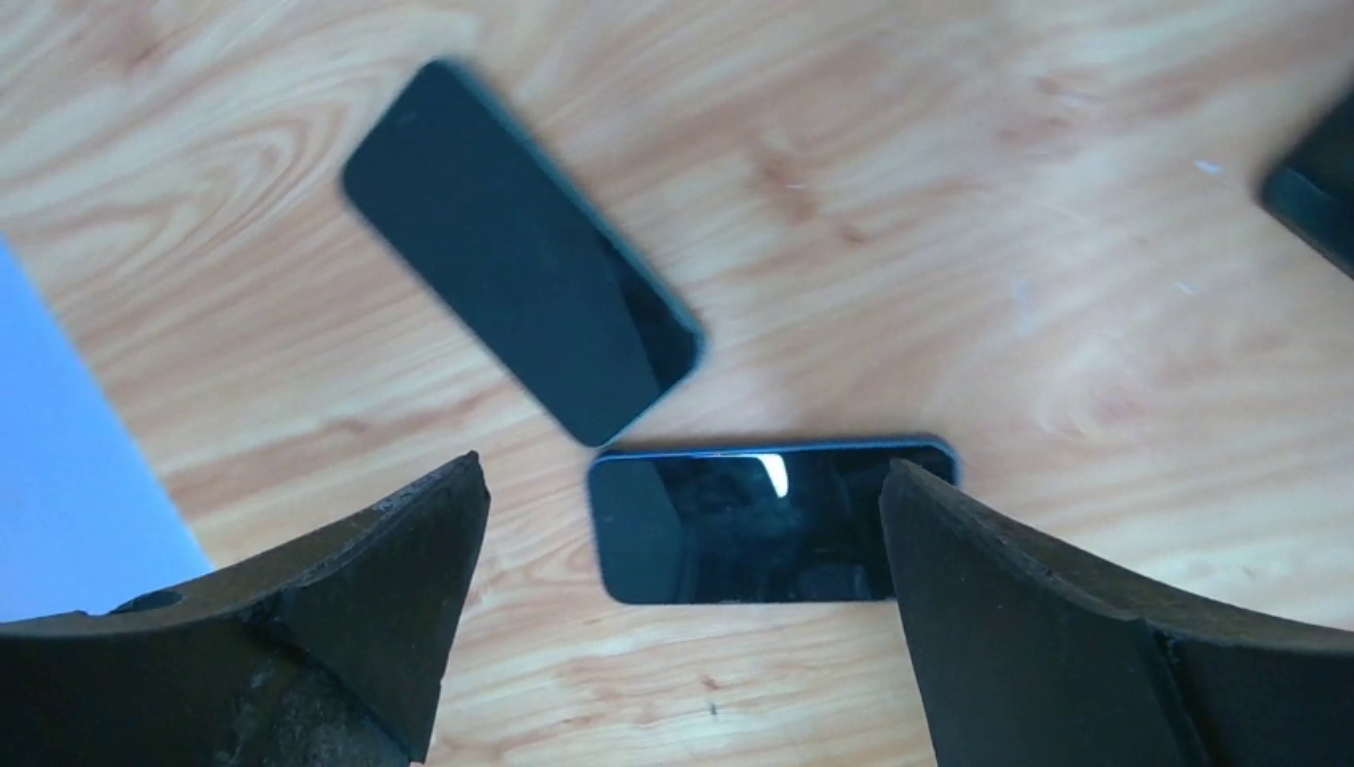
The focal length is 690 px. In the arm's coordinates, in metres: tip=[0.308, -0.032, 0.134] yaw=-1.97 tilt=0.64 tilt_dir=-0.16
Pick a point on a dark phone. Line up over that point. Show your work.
Dark phone: pixel (1310, 184)
Where the gripper would land: (738, 350)
Gap right in the image ≈ 0.178 m
Gap up in the image ≈ 0.065 m
Image right, in the arm's axes = (cos(yaw), sin(yaw)) = (cos(-1.97), sin(-1.97)) = (-0.389, -0.921)
Image up, in the arm's axes = (-sin(yaw), cos(yaw)) = (0.921, -0.389)
Move = gap right × image right + gap up × image up = 0.178 × (-0.389, -0.921) + 0.065 × (0.921, -0.389) = (-0.009, -0.189) m
Target = tip + move = (0.308, -0.032) + (-0.009, -0.189) = (0.299, -0.221) m
Length of the move = √((-0.009)² + (-0.189)²) = 0.189 m
Lined up to begin with (within 0.02 m)? 0.189 ≥ 0.02, so no
